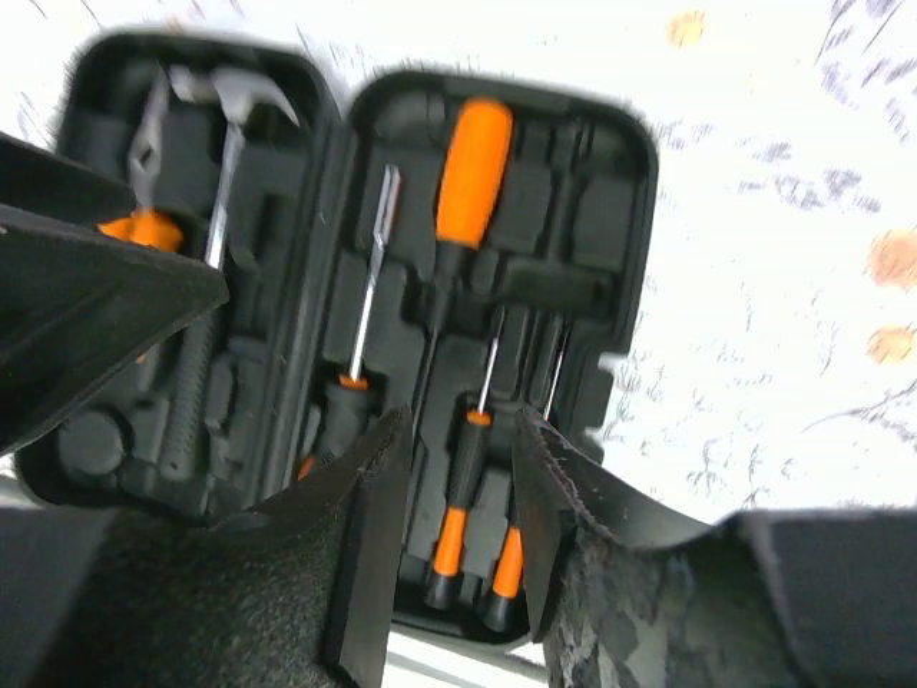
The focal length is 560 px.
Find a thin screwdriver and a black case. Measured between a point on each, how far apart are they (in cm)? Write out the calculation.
Thin screwdriver: at (466, 469), depth ≈ 25.8 cm
Black case: at (562, 257), depth ≈ 25.6 cm
Difference across the image ≈ 10.7 cm
Depth difference = 25.8 - 25.6 = 0.2 cm
Straight-line distance = √(difference across the image² + depth difference²) = √(10.7² + 0.2²) = 10.7 cm
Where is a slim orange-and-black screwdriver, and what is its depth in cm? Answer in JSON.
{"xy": [479, 149], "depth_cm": 25.0}
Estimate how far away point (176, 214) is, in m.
0.28
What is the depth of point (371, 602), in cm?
8.9
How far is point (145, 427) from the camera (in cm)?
29.4
